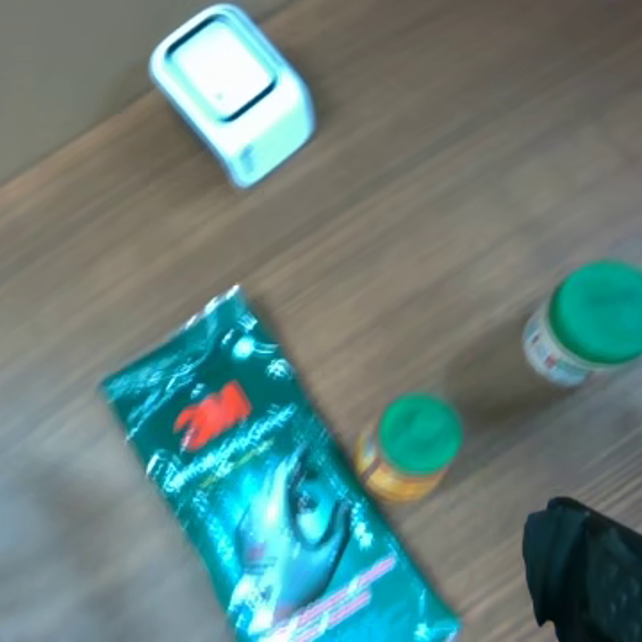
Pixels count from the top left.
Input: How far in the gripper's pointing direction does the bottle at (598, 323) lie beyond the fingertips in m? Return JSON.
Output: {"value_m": 0.256}
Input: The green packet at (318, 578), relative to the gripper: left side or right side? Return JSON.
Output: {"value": "right"}
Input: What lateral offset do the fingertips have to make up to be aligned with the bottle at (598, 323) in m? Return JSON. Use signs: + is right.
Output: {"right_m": 0.210}
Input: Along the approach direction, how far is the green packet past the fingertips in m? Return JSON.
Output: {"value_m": 0.212}
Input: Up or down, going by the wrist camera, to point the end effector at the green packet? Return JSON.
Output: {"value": "down"}
